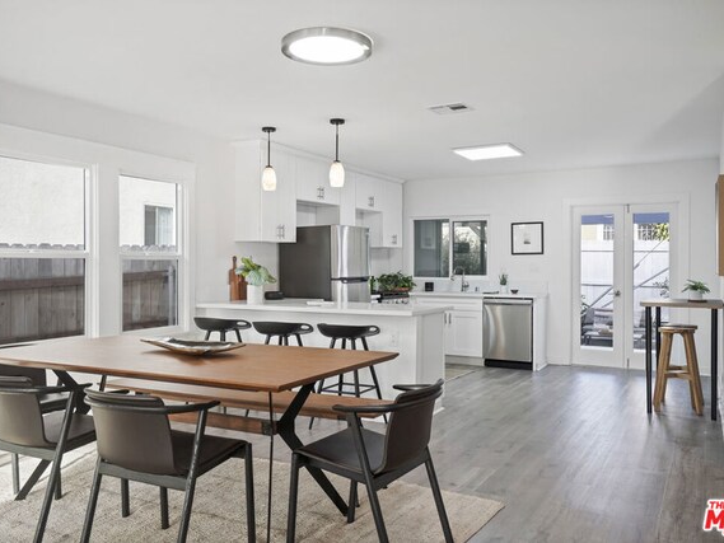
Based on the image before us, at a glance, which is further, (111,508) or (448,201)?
(448,201)

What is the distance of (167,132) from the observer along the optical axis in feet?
18.1

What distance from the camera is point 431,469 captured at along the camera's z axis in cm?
271

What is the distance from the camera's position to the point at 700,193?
7347 millimetres

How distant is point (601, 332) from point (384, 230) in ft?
9.78

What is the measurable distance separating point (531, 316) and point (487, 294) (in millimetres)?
600

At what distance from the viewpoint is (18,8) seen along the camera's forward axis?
3.04 meters

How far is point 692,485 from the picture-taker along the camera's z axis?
365 centimetres

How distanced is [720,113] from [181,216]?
14.9ft

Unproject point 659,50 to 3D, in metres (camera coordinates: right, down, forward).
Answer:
(1.66, -1.24, 3.62)

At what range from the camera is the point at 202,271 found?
235 inches

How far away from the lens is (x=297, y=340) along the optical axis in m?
5.77

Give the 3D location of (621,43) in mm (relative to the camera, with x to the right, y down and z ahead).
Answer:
(1406, -1234, 3516)

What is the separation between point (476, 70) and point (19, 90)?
3049mm

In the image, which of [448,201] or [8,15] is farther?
[448,201]

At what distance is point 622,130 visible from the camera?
5723 millimetres

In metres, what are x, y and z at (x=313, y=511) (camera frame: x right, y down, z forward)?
(-0.24, 1.21, 3.25)

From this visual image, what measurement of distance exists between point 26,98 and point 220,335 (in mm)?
2245

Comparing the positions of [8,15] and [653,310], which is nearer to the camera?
[8,15]

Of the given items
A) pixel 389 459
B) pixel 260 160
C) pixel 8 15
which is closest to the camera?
pixel 389 459

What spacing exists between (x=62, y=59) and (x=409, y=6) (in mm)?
2114

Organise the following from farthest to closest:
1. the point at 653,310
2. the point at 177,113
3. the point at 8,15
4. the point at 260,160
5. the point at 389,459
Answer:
the point at 653,310 > the point at 260,160 > the point at 177,113 > the point at 8,15 > the point at 389,459

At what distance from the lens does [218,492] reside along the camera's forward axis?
3510mm
